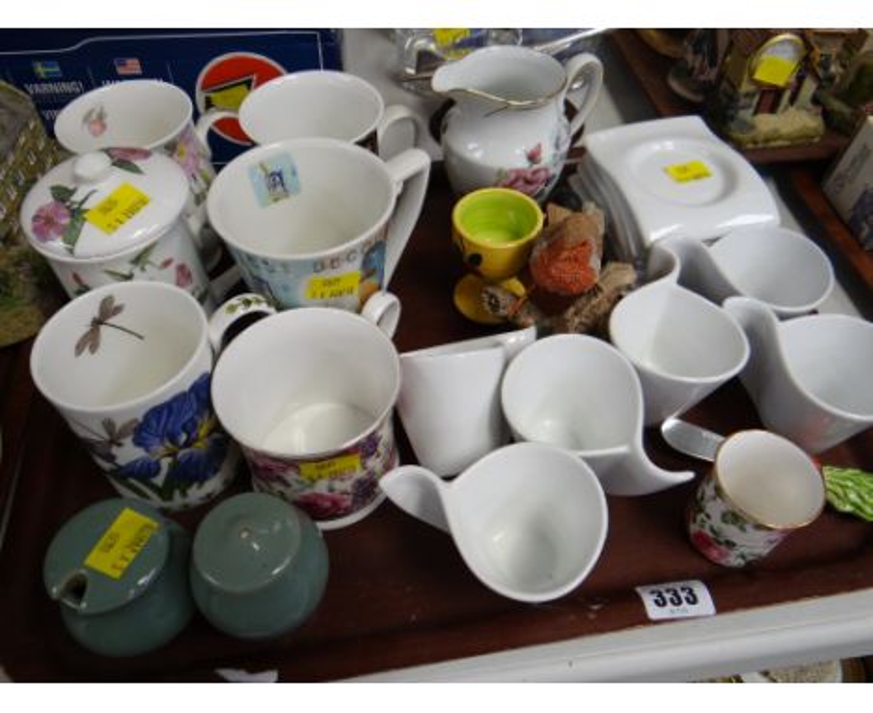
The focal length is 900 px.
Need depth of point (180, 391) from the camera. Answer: 36.7 cm
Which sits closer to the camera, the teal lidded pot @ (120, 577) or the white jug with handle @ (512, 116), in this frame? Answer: The teal lidded pot
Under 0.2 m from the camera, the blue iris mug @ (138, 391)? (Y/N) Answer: N
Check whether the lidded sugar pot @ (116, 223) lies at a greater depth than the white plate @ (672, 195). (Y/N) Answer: N
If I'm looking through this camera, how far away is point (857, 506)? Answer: 40.8 cm
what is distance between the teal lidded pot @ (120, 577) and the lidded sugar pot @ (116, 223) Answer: 15.0 cm
